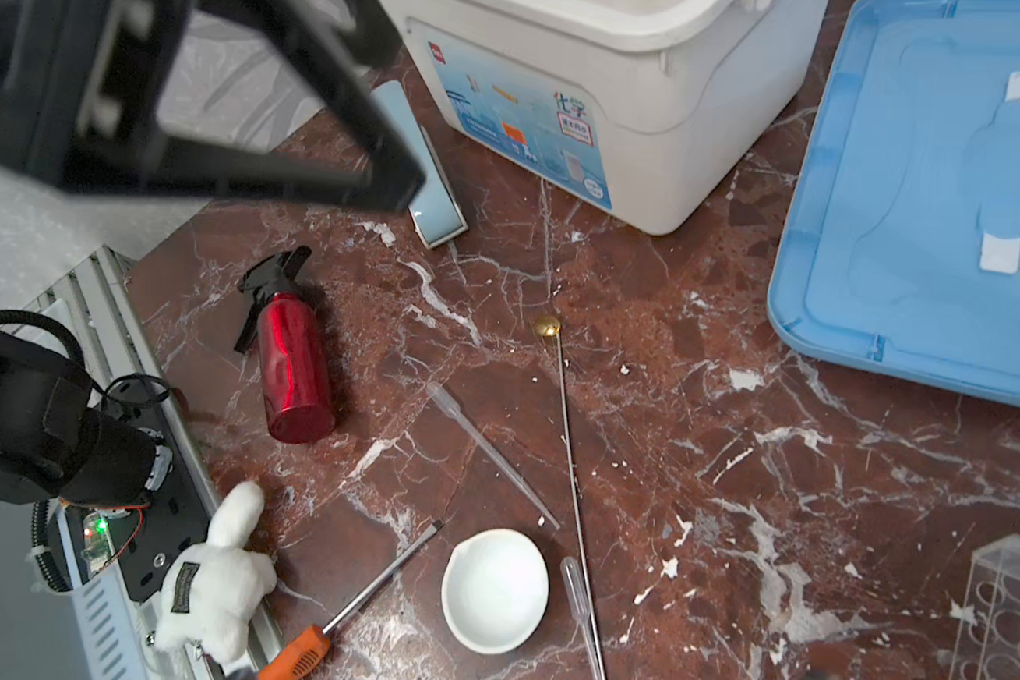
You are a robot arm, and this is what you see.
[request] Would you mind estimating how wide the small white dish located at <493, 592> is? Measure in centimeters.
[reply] 7 cm
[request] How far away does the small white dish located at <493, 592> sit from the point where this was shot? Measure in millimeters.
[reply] 318 mm
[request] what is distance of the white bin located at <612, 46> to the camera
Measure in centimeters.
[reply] 26 cm
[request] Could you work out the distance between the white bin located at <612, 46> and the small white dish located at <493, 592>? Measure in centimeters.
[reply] 28 cm
